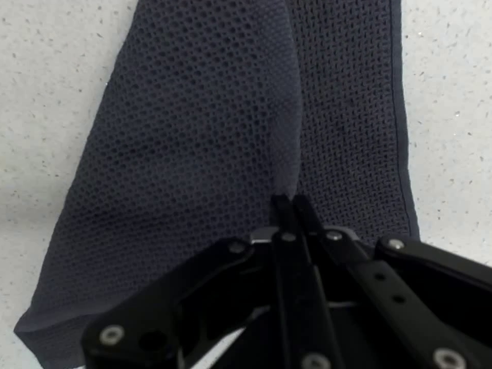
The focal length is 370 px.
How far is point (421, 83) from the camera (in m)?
0.25
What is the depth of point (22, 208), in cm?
28.7
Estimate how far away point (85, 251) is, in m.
0.24
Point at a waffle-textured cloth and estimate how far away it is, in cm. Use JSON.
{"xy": [251, 111], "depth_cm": 22.5}
